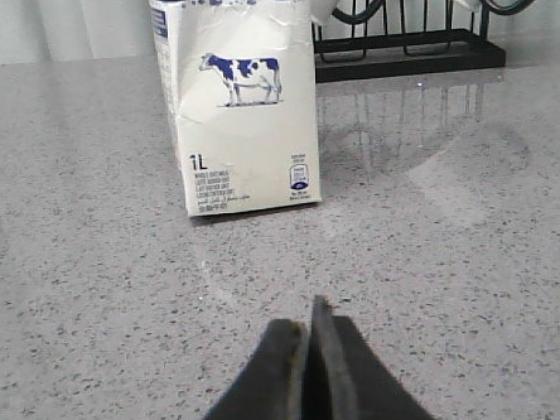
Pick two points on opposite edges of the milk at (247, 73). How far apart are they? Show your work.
Physical size: about 7.4 cm
Edge pixels: (163, 80), (313, 69)
Apparent size = sqrt((313 - 163)^2 + (80 - 69)^2) = 150 px
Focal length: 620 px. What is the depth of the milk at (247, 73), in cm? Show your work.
Distance from the camera = focal length * physical size / apparent size = 620 * 7.4 / 150 = 30.6 cm
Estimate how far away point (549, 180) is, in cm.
35.5
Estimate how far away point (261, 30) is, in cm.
29.6
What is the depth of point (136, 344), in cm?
24.4
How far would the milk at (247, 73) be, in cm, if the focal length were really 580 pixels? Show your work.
Distance from the camera = focal length * physical size / apparent size = 580 * 7.4 / 150 = 28.6 cm
